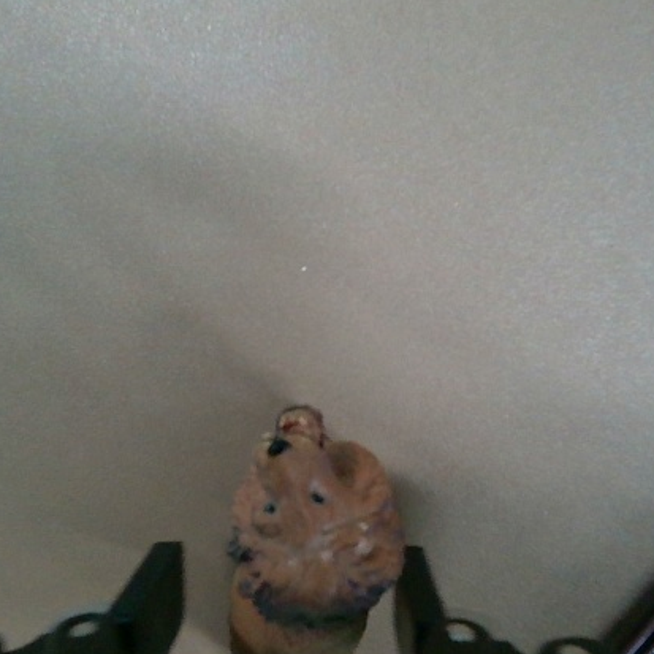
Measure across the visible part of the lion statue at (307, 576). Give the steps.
True size: about 2.8 cm
Endpoints: (233, 572), (394, 582)
Size in pixels = sqrt((394 - 233)^2 + (582 - 572)^2) = 161 px
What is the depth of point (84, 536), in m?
0.180
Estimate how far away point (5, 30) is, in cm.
15.4
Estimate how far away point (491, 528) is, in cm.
16.8
